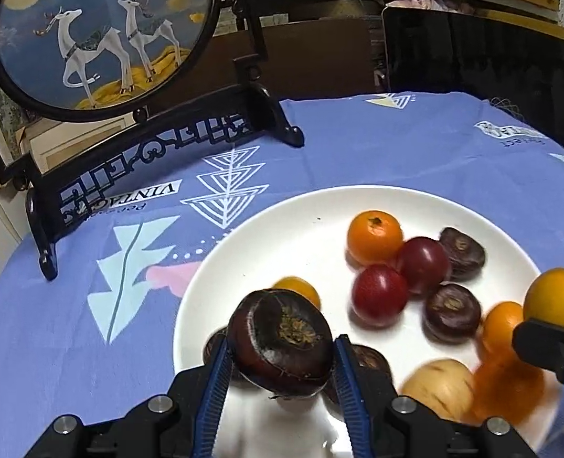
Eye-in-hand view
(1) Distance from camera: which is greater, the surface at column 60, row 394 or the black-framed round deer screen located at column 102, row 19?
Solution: The black-framed round deer screen located at column 102, row 19.
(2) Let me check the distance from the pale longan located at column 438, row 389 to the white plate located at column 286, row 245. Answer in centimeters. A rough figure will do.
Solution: 17cm.
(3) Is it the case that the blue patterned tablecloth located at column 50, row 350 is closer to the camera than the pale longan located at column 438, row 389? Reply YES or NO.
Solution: NO.
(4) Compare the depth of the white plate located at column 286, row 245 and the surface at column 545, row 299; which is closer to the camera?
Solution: The surface at column 545, row 299.
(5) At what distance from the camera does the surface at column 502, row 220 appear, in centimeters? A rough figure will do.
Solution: 27cm.
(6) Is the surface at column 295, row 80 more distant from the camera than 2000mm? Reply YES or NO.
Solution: NO.
